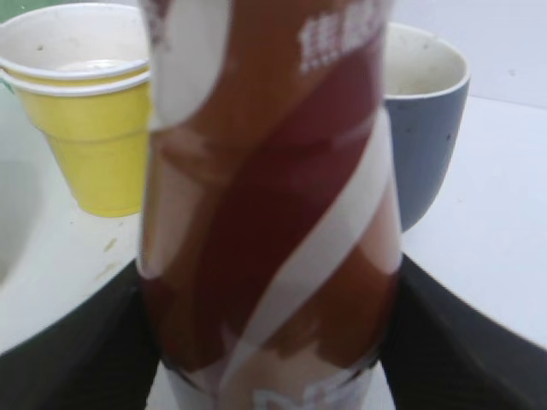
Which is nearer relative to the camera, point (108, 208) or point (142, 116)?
point (142, 116)

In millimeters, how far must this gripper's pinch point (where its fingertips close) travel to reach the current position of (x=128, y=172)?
105

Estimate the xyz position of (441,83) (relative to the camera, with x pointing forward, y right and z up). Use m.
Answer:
(0.193, 0.076, 0.048)

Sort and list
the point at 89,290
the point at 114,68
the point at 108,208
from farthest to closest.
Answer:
the point at 108,208 > the point at 89,290 > the point at 114,68

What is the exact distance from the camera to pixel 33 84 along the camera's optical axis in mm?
155

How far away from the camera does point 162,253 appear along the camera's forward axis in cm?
7.4

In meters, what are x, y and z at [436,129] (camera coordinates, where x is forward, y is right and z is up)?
(0.167, 0.064, 0.024)

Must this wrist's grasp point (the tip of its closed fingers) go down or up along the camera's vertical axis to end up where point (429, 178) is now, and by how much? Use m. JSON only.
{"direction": "up", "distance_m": 0.030}

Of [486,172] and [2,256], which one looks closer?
[2,256]

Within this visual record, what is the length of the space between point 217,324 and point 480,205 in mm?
205

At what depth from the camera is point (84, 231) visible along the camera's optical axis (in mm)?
203

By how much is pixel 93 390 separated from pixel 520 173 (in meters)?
0.26

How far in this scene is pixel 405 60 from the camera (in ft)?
0.69

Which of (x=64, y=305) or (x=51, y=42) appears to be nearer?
(x=64, y=305)

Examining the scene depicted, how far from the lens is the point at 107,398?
0.08 metres

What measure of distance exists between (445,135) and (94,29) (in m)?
0.17

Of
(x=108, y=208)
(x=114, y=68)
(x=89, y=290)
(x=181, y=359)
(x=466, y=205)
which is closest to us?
(x=181, y=359)

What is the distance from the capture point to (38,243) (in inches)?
7.72

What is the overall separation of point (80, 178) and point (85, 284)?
0.05 m

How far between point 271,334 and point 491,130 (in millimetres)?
275

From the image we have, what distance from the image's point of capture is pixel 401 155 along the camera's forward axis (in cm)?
16.8

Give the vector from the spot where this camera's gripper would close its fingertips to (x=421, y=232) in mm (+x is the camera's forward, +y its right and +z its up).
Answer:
(95, 76, 3)

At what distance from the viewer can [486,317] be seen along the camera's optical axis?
0.08 metres

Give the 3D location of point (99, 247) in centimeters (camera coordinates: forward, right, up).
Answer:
(19.6, -8.2, -2.7)

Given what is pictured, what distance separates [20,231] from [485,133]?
28.4cm

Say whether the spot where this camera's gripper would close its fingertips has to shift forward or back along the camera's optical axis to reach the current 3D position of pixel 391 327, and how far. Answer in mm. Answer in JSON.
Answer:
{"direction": "back", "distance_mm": 21}

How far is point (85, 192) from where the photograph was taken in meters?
0.20
